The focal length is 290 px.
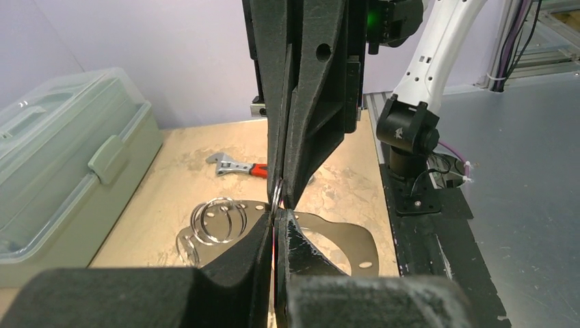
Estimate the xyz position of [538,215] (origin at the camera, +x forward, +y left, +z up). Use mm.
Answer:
(434, -365, -73)

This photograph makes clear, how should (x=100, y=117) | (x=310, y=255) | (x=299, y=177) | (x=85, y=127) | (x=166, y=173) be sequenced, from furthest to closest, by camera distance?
1. (x=166, y=173)
2. (x=100, y=117)
3. (x=85, y=127)
4. (x=299, y=177)
5. (x=310, y=255)

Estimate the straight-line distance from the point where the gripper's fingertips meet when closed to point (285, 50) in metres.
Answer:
0.085

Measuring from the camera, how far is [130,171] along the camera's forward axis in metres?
0.621

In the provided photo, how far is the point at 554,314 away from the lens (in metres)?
0.340

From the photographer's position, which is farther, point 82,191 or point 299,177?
point 82,191

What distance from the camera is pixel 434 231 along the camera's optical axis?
444 mm

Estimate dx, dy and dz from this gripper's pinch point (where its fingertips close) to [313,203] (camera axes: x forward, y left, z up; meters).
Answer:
(0.384, -0.042, -0.043)

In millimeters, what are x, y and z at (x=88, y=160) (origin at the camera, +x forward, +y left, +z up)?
(529, 375, 10)

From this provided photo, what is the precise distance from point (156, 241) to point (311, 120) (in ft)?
1.574

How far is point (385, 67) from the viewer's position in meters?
0.717

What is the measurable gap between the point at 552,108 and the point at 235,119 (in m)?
0.748

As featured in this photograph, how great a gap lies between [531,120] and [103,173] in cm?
83.9

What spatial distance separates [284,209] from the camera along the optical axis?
147 millimetres

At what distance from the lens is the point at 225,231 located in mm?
512

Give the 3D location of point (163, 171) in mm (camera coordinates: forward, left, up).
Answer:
(682, 306, -12)

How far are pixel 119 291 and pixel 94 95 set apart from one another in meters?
0.673

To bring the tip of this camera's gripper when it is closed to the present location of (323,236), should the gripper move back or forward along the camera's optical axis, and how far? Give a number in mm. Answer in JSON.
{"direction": "forward", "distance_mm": 329}

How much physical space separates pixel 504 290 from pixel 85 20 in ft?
3.182

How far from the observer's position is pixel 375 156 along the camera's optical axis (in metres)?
0.600

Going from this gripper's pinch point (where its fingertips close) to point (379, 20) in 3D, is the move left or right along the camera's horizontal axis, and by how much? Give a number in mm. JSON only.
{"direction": "right", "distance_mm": 82}

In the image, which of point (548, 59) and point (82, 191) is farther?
point (548, 59)

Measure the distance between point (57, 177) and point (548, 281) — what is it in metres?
0.722

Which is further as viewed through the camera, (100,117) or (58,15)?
(58,15)

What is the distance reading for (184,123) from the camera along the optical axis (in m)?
0.876

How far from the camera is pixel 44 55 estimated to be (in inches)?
26.70

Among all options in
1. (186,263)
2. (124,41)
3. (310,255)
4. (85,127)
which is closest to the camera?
(310,255)
